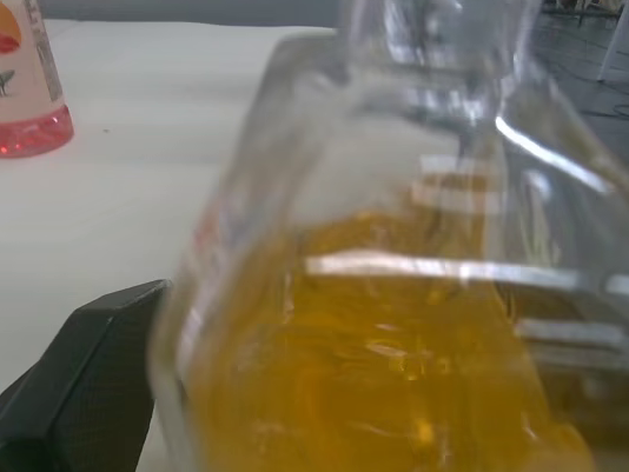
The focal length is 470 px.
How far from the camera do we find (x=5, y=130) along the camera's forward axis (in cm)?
28.3

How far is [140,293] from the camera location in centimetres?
7.1

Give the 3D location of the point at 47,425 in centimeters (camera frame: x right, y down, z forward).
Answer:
(-3.1, 2.2, 5.1)

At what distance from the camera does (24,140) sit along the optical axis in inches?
11.42

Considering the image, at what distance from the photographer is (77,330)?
6.3cm

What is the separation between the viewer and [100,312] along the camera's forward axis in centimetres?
6.6

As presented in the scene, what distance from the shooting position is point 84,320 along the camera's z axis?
0.065 meters

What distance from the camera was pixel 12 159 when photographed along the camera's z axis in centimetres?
29.6

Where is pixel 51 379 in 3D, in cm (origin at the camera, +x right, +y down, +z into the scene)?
(-3.2, 1.8, 5.5)

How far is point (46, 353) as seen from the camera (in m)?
0.059

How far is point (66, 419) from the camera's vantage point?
53 mm
